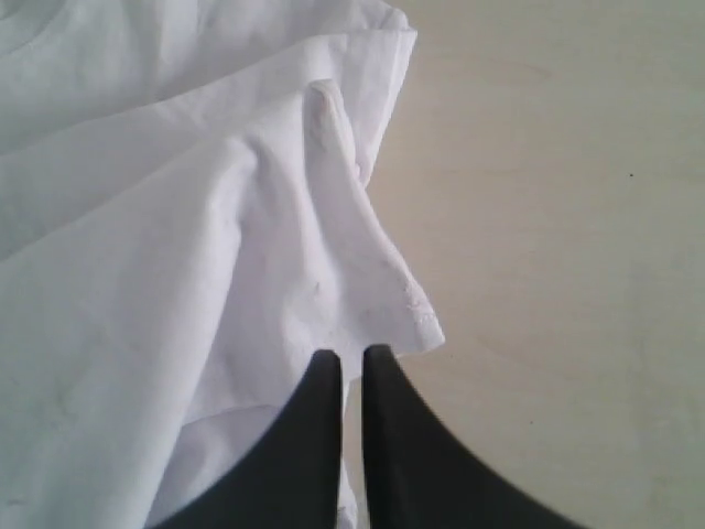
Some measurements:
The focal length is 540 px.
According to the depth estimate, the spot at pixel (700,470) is 22 cm from the camera.
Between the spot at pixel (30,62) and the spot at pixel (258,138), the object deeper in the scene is the spot at pixel (30,62).
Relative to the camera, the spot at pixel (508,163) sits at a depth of 23 cm.
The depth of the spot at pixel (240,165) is 18 cm.
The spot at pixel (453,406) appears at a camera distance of 22 cm.
